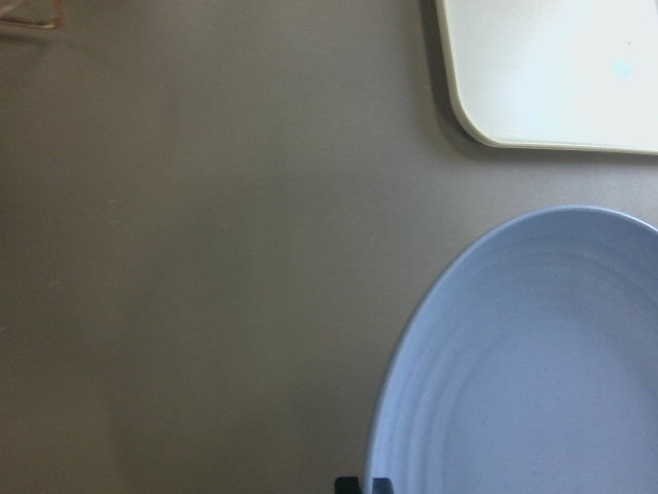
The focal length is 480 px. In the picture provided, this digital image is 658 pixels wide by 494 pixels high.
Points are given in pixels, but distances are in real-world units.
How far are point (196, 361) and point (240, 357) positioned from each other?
0.020 meters

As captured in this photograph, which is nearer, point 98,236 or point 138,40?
point 98,236

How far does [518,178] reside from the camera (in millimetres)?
333

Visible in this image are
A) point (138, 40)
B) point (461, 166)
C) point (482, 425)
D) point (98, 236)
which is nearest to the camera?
point (482, 425)

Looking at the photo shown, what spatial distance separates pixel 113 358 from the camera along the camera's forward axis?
0.206 metres

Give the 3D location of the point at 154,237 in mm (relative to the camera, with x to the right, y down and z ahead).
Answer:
(-81, -6, 222)

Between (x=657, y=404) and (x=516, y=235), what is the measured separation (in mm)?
114

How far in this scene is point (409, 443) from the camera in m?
0.175

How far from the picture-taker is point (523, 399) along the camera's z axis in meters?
0.197

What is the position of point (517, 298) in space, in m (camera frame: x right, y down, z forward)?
(0.079, 0.021, 0.200)

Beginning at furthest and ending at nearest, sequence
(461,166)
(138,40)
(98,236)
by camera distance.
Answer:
1. (461,166)
2. (138,40)
3. (98,236)

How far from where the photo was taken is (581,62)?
38.6cm

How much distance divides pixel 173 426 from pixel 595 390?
0.613 feet

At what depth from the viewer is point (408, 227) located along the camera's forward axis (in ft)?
0.937

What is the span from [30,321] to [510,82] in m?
0.329

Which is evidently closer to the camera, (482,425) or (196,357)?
(482,425)

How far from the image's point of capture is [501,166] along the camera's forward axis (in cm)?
32.8

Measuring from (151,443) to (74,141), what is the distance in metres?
0.138

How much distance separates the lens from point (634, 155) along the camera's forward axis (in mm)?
398

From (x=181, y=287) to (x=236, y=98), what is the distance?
103 mm

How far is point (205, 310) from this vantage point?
8.92 inches

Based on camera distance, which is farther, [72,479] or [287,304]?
[287,304]

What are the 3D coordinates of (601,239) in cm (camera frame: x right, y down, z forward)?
(11.8, -0.5, 20.7)
